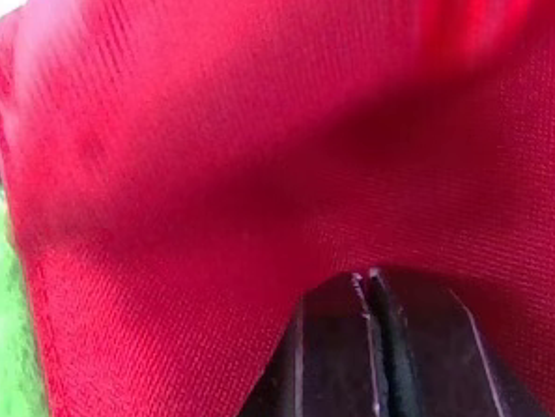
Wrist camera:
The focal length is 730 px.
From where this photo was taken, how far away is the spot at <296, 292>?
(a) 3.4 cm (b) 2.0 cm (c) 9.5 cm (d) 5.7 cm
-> c
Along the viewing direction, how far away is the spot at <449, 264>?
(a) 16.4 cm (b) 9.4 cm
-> b
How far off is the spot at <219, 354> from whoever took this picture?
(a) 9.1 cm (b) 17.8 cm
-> a
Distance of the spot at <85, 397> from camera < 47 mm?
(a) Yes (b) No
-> b
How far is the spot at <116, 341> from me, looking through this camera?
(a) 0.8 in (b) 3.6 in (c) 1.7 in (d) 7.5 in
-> b
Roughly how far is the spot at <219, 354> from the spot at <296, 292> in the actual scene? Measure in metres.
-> 0.013 m
